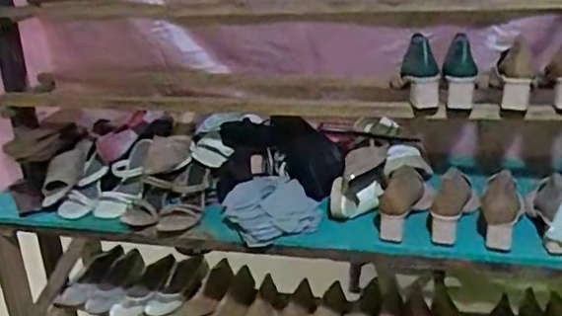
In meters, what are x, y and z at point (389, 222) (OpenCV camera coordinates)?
(0.221, 0.131, 1.159)

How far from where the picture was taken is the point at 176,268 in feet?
5.478

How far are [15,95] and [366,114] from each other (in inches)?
32.99

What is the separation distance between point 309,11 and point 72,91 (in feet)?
2.793

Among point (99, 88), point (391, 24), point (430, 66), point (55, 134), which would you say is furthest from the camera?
point (99, 88)

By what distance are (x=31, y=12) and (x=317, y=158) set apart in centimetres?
78.4

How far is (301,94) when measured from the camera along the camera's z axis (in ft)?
4.641

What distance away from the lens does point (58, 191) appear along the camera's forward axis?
1.382 meters

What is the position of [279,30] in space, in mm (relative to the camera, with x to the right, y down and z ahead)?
(-3, -293, 1311)

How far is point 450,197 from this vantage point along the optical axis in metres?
1.182

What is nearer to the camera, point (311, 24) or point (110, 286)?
point (311, 24)

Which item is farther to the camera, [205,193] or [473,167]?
[473,167]

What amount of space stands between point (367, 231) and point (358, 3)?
48.0 cm

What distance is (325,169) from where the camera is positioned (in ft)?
4.698

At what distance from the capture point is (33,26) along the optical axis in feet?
4.749

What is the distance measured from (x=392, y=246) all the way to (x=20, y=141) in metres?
1.022

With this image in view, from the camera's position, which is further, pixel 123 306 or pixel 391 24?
pixel 123 306

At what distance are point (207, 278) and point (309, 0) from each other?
87.3 centimetres

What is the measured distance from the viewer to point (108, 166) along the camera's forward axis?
1380mm

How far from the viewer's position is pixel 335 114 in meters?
1.284

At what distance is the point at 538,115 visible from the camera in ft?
3.566

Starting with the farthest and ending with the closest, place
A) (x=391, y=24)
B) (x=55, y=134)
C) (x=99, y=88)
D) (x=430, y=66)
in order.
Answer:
(x=99, y=88)
(x=55, y=134)
(x=391, y=24)
(x=430, y=66)

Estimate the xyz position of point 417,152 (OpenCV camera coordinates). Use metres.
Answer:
(0.292, -0.012, 1.224)
